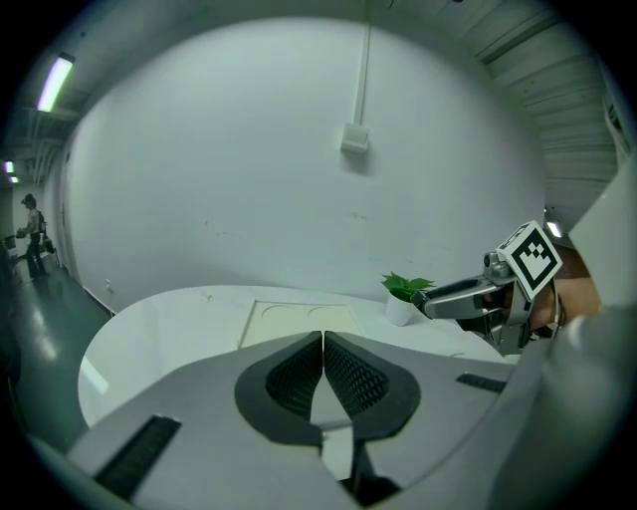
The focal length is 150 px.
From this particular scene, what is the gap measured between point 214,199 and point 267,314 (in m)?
0.48

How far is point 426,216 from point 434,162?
228mm

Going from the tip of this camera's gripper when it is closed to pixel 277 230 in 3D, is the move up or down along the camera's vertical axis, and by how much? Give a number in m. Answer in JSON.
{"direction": "up", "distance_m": 0.147}

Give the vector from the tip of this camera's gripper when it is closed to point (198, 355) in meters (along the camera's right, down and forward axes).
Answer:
(-0.266, 0.154, 0.120)

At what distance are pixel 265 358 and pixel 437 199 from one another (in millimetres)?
727

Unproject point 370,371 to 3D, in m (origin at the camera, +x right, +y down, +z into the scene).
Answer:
(0.024, 0.055, 0.060)

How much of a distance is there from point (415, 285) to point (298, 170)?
53.8cm

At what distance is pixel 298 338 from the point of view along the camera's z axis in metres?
0.10

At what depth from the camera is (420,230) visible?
540 mm

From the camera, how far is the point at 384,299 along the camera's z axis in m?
0.62

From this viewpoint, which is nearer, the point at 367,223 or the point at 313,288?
the point at 367,223

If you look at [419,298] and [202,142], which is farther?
[202,142]

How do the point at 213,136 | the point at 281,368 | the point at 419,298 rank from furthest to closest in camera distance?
the point at 213,136 > the point at 419,298 > the point at 281,368

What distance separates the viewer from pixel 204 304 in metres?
0.38

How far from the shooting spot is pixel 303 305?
1.209 feet

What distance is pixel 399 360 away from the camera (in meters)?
0.06

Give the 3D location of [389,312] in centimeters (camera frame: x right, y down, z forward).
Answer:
(22.3, 18.2, 45.2)

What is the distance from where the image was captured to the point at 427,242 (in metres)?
0.56

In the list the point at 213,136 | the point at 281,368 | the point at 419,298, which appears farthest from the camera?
the point at 213,136

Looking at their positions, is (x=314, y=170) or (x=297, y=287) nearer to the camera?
(x=314, y=170)

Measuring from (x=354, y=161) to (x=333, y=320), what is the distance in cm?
50.2

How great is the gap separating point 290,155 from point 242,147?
0.602 feet

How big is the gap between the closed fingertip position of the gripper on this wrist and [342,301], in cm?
46.4

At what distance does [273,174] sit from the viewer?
470mm

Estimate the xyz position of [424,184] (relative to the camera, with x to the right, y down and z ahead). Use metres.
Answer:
(0.404, -0.281, 0.490)

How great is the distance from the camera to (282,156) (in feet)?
1.49

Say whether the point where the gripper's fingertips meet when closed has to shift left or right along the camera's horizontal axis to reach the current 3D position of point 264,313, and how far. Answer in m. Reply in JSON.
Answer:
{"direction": "left", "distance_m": 0.135}
